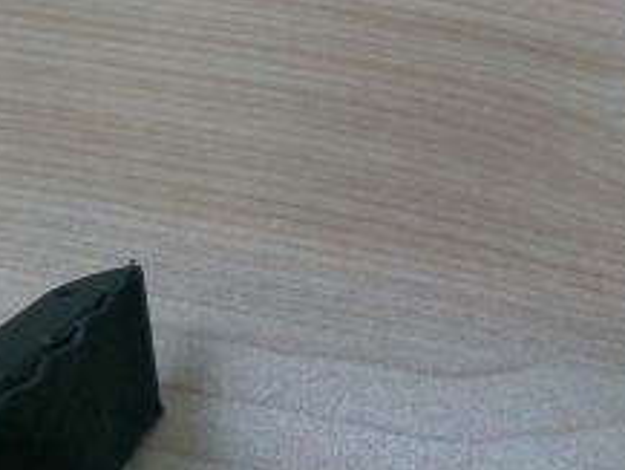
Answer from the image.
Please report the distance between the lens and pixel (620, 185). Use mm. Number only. 108
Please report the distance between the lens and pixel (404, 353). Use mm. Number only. 99
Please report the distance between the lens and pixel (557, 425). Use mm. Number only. 91
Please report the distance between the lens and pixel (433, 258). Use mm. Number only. 106
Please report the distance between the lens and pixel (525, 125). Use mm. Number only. 117
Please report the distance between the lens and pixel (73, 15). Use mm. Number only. 144
